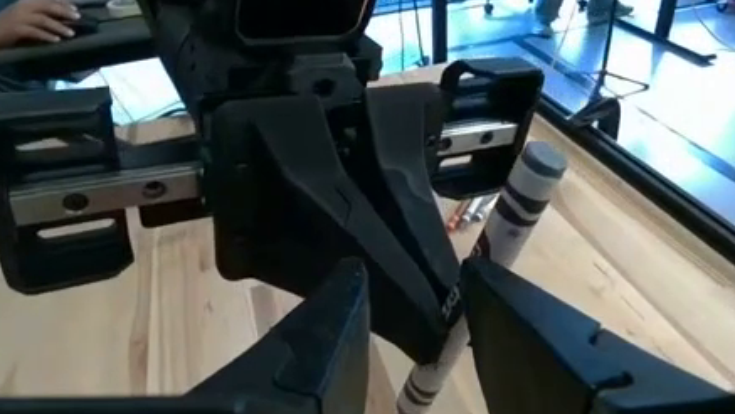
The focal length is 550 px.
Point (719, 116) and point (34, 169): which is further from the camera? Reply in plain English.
Point (719, 116) is deeper.
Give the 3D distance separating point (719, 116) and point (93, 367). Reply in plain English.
272.2 centimetres
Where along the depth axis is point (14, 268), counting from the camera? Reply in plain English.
Estimated at 14.7 centimetres.
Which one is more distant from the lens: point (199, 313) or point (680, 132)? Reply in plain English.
Point (680, 132) is further away.
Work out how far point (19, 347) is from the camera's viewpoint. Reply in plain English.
45.9 centimetres or so.
